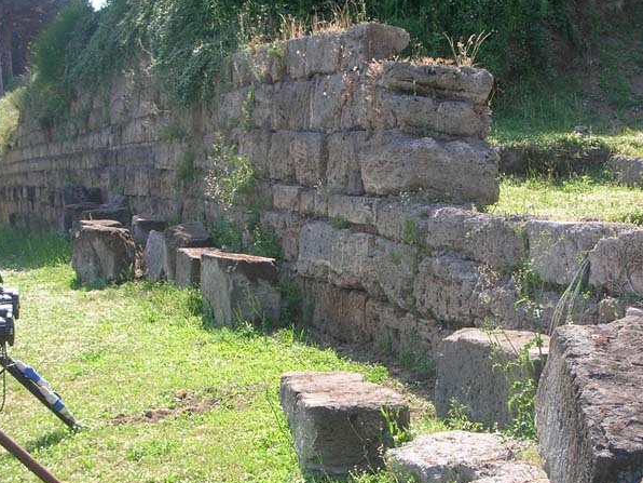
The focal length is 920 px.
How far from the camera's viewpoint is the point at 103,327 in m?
8.96

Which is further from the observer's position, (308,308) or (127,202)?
(127,202)

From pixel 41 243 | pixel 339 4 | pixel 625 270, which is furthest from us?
pixel 41 243

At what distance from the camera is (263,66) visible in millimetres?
9949

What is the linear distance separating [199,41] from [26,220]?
12200 millimetres

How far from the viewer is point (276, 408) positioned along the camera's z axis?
5.88 m

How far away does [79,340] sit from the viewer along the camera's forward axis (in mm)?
8499

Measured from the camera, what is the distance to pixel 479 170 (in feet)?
23.9

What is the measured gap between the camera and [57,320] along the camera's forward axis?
31.4ft

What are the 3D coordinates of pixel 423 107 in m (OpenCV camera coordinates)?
(0.85, -1.10, 7.62)

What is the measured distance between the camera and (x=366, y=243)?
7650 millimetres

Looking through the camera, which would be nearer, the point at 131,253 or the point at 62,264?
the point at 131,253

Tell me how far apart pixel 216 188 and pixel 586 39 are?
5887 mm

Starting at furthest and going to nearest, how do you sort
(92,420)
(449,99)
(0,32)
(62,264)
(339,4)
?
(0,32) > (62,264) > (339,4) > (449,99) > (92,420)

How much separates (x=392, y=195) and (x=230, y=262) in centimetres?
182

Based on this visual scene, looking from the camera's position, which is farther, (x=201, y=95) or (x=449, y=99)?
(x=201, y=95)

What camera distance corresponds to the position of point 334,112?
8.51 metres

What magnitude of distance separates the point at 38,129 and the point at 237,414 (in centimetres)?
1673

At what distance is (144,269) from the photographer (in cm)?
1186

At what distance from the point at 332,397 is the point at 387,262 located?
2.55 metres

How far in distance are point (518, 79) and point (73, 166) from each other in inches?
386

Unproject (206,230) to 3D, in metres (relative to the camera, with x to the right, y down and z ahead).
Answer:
(-1.37, -0.12, 11.08)

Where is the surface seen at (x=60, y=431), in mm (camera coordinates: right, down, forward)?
(-1614, 1181, 5742)
